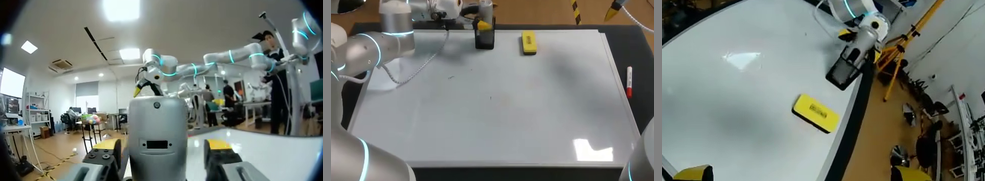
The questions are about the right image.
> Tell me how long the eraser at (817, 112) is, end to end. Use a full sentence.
From one end to the other, the eraser at (817, 112) is roughly 117 mm.
